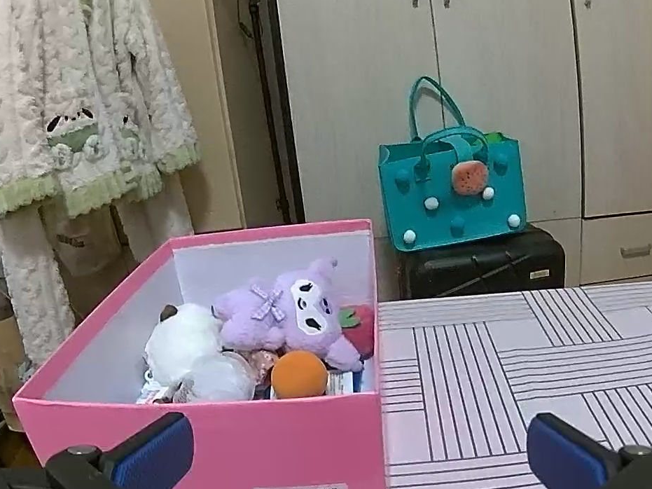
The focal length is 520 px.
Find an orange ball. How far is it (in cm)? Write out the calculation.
Location: (301, 375)
Endpoints: (268, 376), (328, 373)
Size in pixels = sqrt((328 - 268)**2 + (376 - 373)**2) = 60 px
Physical size ~ 4.3 cm
Depth = focal length * physical size / size in pixels = 520 * 4.3 / 60 = 37.3 cm
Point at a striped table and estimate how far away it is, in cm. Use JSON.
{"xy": [594, 368], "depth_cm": 41.6}
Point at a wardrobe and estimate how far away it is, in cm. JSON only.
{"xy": [489, 38], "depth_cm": 107.8}
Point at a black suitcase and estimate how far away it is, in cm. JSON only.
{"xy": [482, 270], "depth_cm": 105.2}
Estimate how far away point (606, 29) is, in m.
1.062
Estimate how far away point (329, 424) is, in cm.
23.5
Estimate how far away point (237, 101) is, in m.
1.276
